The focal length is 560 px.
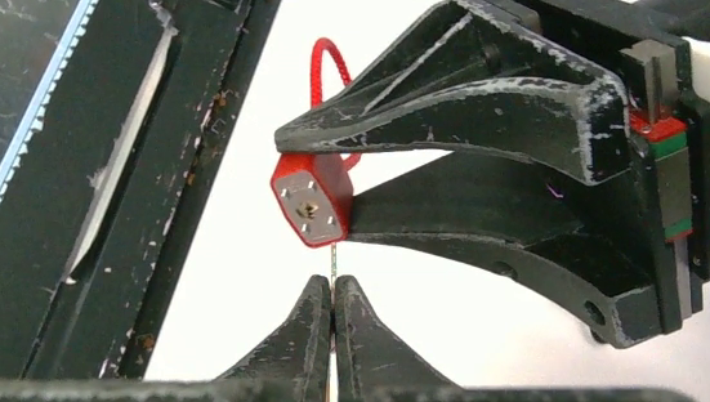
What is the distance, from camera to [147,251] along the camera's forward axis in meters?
0.429

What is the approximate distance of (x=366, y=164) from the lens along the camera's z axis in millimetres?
487

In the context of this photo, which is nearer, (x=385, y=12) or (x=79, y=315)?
(x=79, y=315)

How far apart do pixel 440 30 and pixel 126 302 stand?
0.329 meters

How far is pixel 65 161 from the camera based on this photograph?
0.416m

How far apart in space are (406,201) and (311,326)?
10.3 cm

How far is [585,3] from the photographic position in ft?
0.496

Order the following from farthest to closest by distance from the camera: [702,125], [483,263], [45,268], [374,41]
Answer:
1. [374,41]
2. [45,268]
3. [483,263]
4. [702,125]

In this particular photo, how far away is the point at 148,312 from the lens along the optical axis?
1.391 ft

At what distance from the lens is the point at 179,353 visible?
0.424m

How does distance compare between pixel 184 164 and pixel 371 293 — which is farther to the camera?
pixel 371 293

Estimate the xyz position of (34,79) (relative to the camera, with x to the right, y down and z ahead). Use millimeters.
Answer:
(-249, -94, 421)

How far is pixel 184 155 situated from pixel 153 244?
80mm

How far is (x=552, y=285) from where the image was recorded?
15.9cm

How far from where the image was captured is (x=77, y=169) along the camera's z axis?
419mm

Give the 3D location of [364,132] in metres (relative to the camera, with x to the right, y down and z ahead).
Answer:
(0.002, -0.021, 0.170)

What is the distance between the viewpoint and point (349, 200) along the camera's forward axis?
209 millimetres

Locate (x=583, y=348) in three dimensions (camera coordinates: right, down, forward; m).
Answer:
(0.247, 0.161, 0.605)

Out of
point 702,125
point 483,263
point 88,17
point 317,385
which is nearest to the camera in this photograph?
point 317,385

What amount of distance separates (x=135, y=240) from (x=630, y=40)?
1.265 feet

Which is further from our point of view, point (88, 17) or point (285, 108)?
point (285, 108)

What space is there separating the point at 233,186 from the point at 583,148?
39.5cm

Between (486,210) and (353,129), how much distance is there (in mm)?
50
